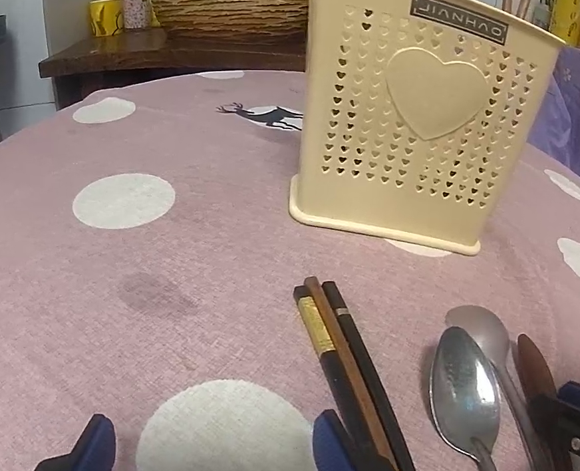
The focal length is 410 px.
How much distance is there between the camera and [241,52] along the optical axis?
728mm

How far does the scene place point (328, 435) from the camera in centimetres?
10.0

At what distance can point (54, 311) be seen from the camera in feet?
0.56

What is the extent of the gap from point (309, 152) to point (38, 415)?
192 millimetres

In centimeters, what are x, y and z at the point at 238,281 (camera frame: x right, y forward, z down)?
(-2.6, 20.5, 2.3)

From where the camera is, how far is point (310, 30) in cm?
19.9

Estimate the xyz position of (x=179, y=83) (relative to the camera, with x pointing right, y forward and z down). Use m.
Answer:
(-0.132, 0.489, -0.201)

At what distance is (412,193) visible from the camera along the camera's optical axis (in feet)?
0.79

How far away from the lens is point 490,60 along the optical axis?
18.7 centimetres

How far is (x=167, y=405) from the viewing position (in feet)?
0.47

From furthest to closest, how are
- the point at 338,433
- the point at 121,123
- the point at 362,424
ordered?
the point at 121,123 > the point at 362,424 > the point at 338,433

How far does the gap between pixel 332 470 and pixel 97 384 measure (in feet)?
0.34

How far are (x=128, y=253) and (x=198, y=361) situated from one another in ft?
0.27

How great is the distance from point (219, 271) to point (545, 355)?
194mm

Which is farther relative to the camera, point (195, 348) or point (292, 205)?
point (292, 205)

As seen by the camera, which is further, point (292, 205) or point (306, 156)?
point (292, 205)

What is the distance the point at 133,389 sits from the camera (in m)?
0.14

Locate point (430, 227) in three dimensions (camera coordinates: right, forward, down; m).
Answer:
(0.091, 0.255, -0.008)

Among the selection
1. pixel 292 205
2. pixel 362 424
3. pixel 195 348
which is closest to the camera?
pixel 362 424

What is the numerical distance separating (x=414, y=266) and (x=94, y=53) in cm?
76.5

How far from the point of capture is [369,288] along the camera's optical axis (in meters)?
0.22

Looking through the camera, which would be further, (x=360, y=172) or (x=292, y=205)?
(x=292, y=205)

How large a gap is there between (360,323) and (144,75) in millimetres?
770
